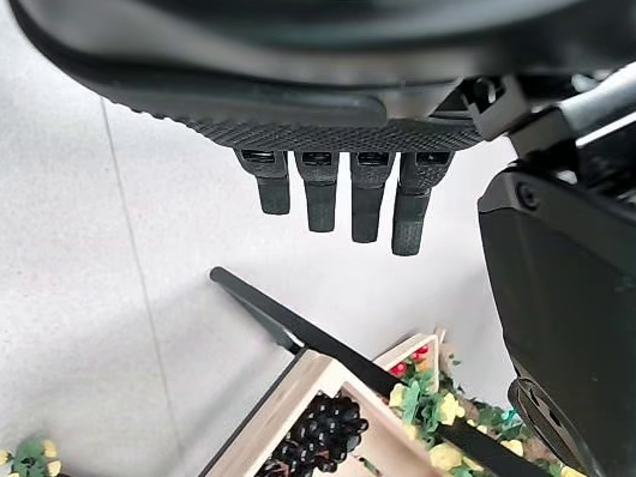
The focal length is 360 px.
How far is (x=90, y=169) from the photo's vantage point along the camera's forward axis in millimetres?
550

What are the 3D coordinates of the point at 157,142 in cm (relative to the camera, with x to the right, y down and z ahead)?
(-24.7, -14.9, 59.6)

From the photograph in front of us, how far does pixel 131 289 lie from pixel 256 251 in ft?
0.78

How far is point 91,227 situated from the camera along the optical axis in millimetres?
566

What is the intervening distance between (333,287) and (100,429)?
560 millimetres

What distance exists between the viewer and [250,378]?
83.7cm

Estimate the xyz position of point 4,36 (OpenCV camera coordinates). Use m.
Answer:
(-0.369, -0.238, 0.465)

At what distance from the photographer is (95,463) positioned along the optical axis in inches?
25.46

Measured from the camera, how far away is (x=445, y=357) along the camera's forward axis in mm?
1294

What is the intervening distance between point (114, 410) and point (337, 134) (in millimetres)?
745

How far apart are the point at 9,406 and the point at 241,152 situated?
664mm

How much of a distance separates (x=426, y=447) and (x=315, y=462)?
0.438 ft

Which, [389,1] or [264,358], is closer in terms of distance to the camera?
[389,1]

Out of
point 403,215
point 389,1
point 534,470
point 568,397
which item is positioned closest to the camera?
point 389,1

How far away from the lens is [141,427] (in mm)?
687

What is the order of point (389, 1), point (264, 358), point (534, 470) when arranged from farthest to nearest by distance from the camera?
point (264, 358)
point (534, 470)
point (389, 1)

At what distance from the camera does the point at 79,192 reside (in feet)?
1.80

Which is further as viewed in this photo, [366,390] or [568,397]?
[366,390]

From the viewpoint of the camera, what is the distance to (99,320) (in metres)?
0.60

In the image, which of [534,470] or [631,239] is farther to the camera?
[534,470]

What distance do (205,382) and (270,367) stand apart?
0.539 ft

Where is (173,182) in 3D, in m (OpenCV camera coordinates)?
(-0.236, -0.091, 0.625)

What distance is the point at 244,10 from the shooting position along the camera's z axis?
0.05 m
